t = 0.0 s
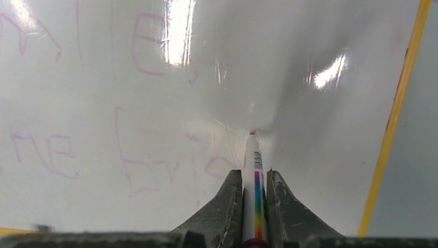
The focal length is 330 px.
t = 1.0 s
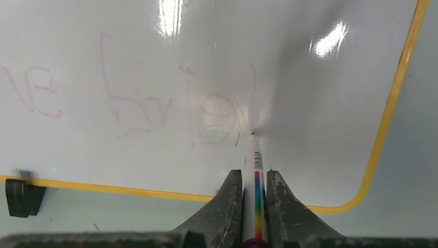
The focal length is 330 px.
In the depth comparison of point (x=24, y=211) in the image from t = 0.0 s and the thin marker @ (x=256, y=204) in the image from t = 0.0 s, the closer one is the thin marker @ (x=256, y=204) in the image from t = 0.0 s.
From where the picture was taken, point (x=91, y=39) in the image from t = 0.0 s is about 0.223 meters away.
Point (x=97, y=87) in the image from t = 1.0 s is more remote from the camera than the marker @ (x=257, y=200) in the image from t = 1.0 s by 0.116 meters.
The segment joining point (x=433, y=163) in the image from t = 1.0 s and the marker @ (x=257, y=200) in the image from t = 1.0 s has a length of 0.260 meters.
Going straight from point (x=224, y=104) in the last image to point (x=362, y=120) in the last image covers 0.097 meters.
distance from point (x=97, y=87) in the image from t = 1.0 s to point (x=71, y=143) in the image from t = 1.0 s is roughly 0.050 meters
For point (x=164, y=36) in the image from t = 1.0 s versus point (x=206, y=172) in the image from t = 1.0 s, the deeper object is point (x=206, y=172) in the image from t = 1.0 s.
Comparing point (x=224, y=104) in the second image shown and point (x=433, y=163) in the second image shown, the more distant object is point (x=433, y=163) in the second image shown.
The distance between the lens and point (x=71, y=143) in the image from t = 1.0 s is 0.248 meters.
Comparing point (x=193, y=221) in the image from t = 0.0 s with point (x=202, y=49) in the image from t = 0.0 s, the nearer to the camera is point (x=193, y=221) in the image from t = 0.0 s.
